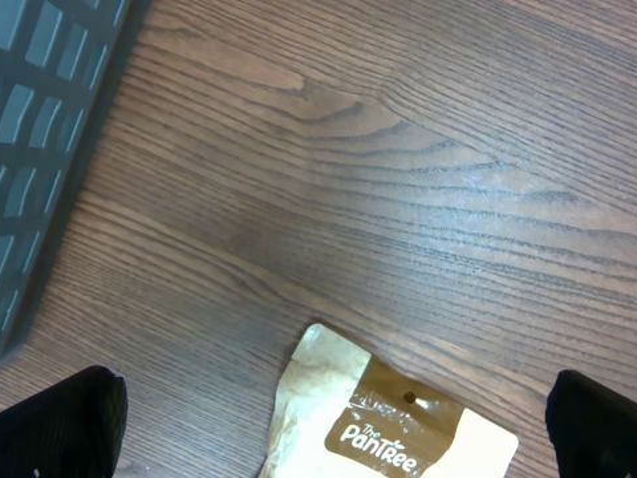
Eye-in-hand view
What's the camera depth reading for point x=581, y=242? It's about 26.9 cm away.
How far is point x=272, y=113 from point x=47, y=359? Close to 22.8 cm.
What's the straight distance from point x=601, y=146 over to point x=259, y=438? I'd say 29.2 cm.
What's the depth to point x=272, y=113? Estimated at 27.6 cm.
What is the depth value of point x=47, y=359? The depth is 29.8 cm.
